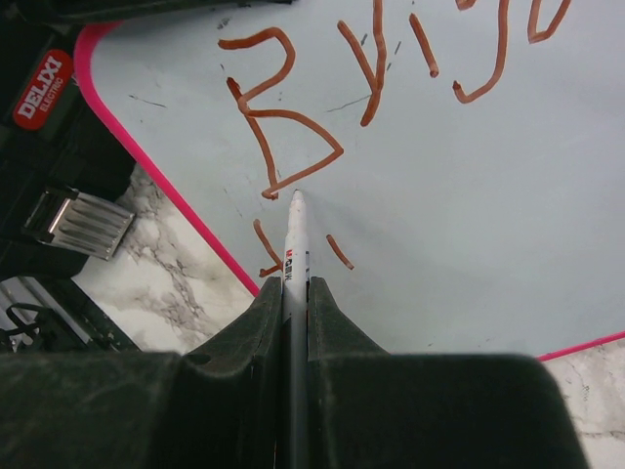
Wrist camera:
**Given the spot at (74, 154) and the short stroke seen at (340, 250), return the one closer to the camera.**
The short stroke seen at (340, 250).

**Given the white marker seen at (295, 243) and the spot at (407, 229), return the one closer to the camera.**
The white marker seen at (295, 243).

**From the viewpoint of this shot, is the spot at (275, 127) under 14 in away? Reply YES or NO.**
YES.

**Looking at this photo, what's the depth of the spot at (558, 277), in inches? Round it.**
9 in.

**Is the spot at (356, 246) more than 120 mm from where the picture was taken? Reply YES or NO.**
YES.

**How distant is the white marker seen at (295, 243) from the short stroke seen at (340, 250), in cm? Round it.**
6 cm.

